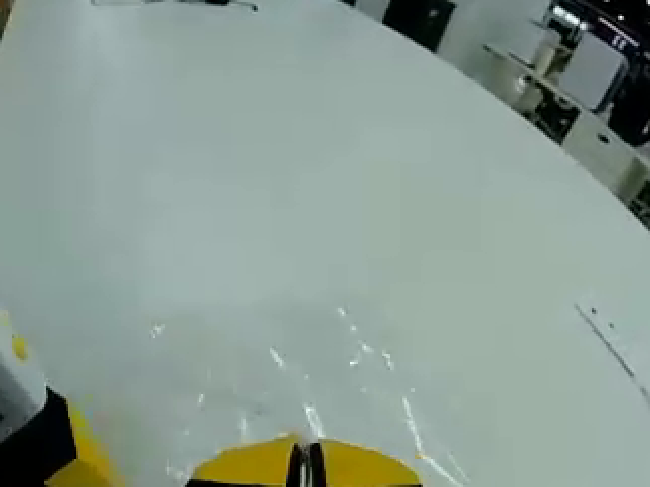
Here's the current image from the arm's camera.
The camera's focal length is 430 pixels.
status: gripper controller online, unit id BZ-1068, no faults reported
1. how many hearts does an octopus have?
an octopus has three hearts.
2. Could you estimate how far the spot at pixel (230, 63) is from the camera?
Estimated at 24.9 inches.
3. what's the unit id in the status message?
it's BZ-1068
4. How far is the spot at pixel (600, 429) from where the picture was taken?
The depth is 12.6 inches.
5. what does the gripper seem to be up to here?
maybe reaching for something clear and shiny
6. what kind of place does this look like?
it looks like an indoor workspace, with desks and equipment in the background.
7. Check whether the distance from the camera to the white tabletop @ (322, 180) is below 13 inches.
nope
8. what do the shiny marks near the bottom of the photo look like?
they're small, bright white streaks and specks, like light glinting off something clear and crinkly.
